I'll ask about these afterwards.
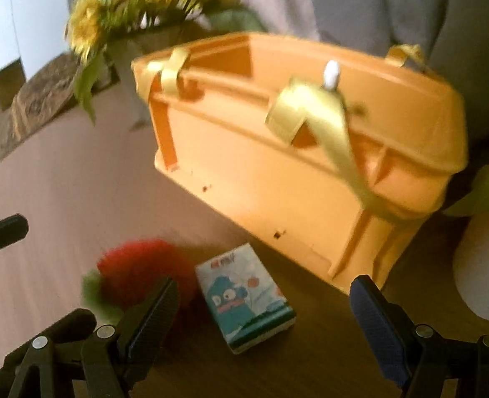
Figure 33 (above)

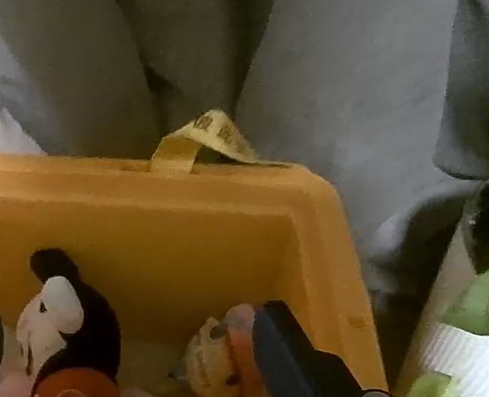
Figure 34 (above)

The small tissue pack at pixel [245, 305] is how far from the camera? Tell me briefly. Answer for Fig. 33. Close to 16.7 cm.
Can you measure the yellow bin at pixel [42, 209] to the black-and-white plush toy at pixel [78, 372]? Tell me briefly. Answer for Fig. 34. Just about 9.4 cm.
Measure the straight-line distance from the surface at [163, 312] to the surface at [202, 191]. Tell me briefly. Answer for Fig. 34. Around 8.9 cm, point to point.
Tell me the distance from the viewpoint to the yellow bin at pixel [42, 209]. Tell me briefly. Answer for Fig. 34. Close to 22.8 cm.
